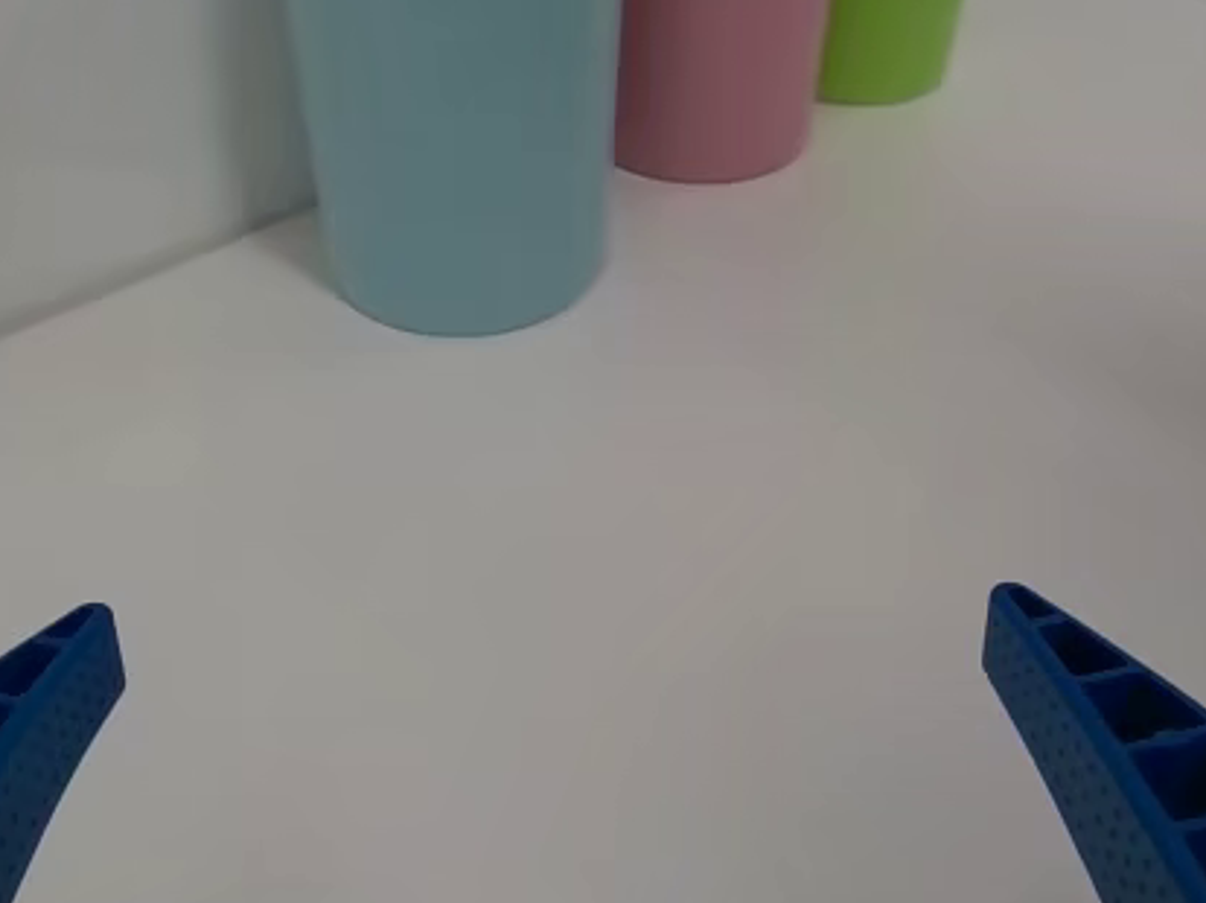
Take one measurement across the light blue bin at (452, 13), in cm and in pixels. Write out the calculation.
Real span ≈ 14.6 cm
Opposite edges: (298, 62), (616, 62)
Span in pixels = 616 - 298 = 318 px
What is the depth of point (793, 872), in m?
0.358
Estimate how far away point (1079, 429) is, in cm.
51.9
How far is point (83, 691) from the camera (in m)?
0.137
